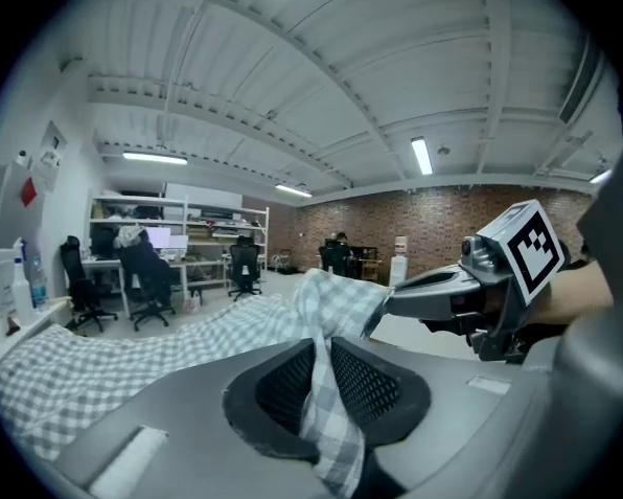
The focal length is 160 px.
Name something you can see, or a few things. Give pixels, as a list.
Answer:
- cloth [331, 414]

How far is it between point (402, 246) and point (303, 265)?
320.8 centimetres

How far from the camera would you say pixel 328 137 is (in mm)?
2361

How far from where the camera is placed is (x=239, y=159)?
9.958 feet

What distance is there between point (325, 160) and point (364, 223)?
1.829 metres

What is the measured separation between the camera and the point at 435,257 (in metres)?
2.881

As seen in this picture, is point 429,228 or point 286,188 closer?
point 429,228

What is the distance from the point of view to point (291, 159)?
312.6 cm

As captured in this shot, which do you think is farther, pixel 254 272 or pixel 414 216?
pixel 414 216

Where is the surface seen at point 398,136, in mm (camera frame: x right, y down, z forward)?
(1406, -1865, 2081)

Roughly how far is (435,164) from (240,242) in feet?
13.495

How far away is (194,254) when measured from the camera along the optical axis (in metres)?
2.831

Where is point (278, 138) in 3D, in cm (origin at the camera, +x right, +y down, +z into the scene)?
(-57.3, -192.4, 241.3)

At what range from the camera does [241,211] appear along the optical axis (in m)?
3.619

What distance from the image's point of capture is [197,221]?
2.809 m

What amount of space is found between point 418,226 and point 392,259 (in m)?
0.971

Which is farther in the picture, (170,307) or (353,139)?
(353,139)

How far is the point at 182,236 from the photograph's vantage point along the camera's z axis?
2219 mm
